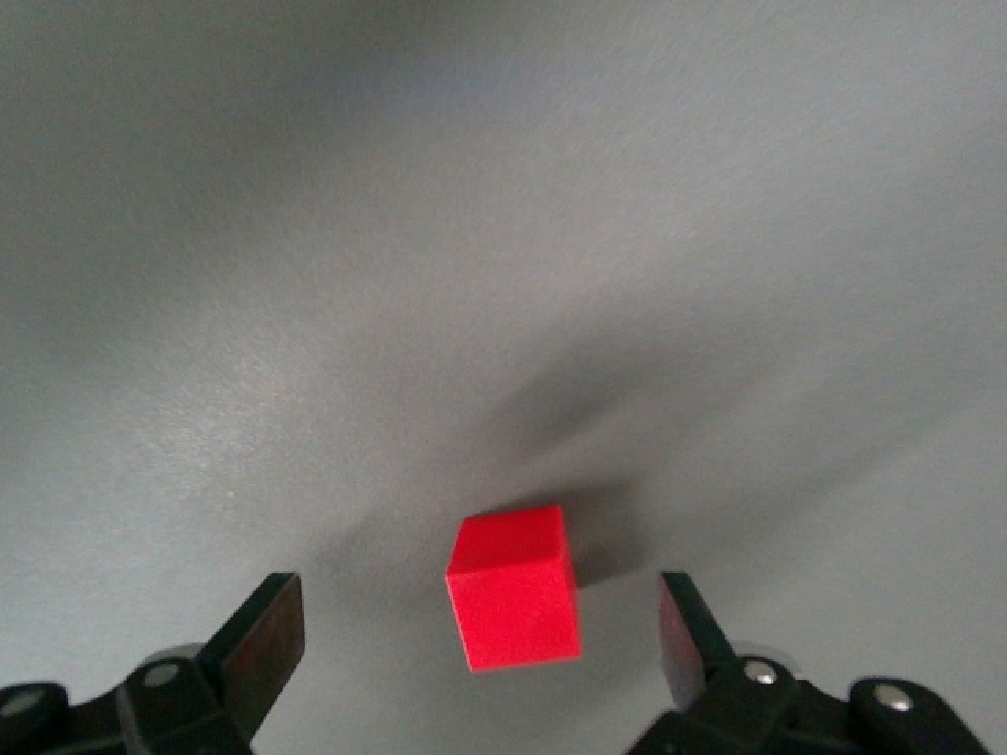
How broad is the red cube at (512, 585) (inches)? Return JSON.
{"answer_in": 1.4}

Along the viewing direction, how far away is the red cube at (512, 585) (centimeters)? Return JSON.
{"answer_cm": 17.2}

